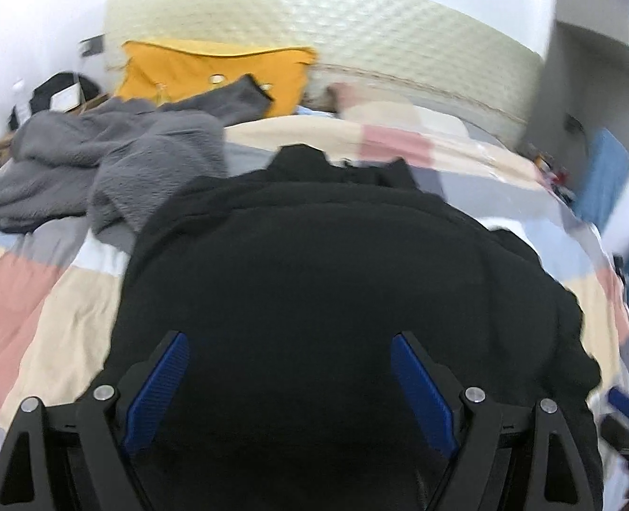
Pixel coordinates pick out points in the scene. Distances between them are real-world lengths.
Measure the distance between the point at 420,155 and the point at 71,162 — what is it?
70.3 cm

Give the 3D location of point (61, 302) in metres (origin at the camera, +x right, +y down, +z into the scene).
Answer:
(-0.299, 0.057, 0.245)

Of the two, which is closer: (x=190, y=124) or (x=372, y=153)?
(x=190, y=124)

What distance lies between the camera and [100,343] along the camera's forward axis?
0.230 m

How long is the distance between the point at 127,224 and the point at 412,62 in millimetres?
998

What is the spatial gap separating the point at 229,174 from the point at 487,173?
608 mm

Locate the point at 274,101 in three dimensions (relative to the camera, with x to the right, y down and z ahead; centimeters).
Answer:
(-9.8, -40.3, 68.3)

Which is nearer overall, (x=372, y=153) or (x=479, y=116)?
(x=372, y=153)

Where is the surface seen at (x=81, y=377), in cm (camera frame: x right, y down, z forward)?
(-22.2, 12.0, 19.5)

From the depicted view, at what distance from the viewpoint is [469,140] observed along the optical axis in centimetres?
71.8

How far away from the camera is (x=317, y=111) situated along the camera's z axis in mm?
842

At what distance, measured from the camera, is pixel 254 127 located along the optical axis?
21.10 inches

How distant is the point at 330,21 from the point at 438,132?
1.676 ft

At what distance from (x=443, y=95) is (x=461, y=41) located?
23.8 cm

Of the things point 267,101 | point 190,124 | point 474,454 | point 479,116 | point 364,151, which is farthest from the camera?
point 479,116

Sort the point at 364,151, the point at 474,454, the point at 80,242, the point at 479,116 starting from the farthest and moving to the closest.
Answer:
the point at 479,116, the point at 364,151, the point at 80,242, the point at 474,454

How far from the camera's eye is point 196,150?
15.23 inches

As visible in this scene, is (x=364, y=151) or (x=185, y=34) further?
(x=185, y=34)

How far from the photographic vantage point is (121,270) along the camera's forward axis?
0.303 m

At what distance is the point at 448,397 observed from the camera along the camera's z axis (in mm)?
75

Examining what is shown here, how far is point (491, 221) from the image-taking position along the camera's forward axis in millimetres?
488

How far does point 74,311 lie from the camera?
0.244 metres

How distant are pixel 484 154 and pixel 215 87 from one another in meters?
0.788
